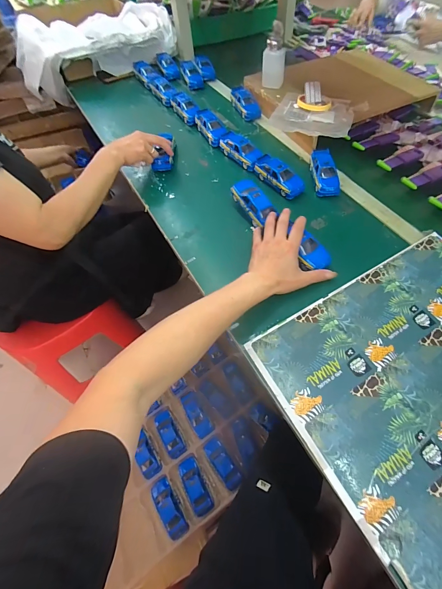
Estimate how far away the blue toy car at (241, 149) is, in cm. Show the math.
Edges: (222, 137), (256, 161)
True size ≈ 10.2 cm
Size in the image = sqrt((256 - 222)^2 + (161 - 137)^2) = 42 px
Focal length ≈ 290 px
Distance from the camera = focal length * true size / size in the image = 290 * 10.2 / 42 = 70.4 cm
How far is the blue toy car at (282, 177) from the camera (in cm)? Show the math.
Edges: (257, 160), (302, 193)
True size ≈ 12.6 cm
Size in the image = sqrt((302 - 257)^2 + (193 - 160)^2) = 56 px
Distance from the camera = focal length * true size / size in the image = 290 * 12.6 / 56 = 65.2 cm
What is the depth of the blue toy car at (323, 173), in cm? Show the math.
Edges: (318, 149), (330, 197)
True size ≈ 11.2 cm
Size in the image = sqrt((330 - 318)^2 + (197 - 149)^2) = 49 px
Distance from the camera = focal length * true size / size in the image = 290 * 11.2 / 49 = 66.3 cm
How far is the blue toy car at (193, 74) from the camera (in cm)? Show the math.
Edges: (183, 61), (199, 89)
True size ≈ 10.5 cm
Size in the image = sqrt((199 - 183)^2 + (89 - 61)^2) = 32 px
Distance from the camera = focal length * true size / size in the image = 290 * 10.5 / 32 = 95.2 cm
